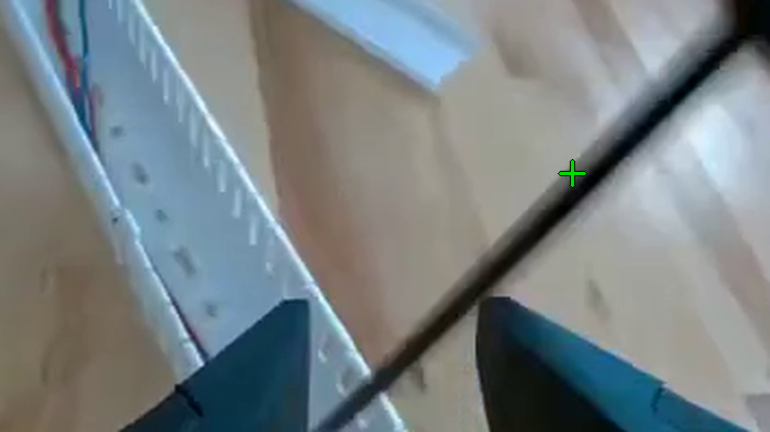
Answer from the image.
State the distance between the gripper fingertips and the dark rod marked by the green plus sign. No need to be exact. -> around 11 in
